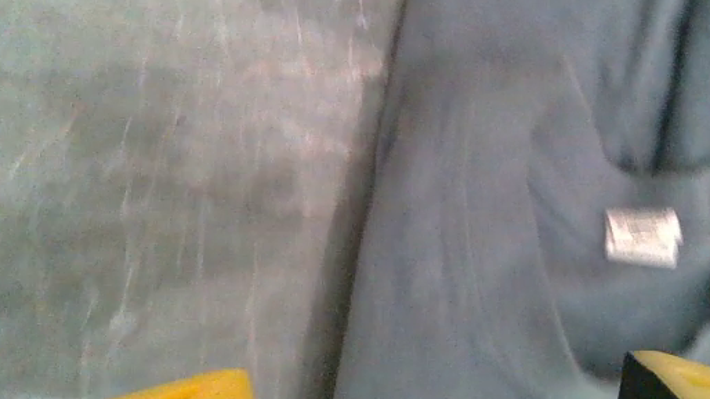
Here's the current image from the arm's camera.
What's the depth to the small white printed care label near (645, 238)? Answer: 21.6 centimetres
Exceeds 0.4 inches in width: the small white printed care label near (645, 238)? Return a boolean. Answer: true
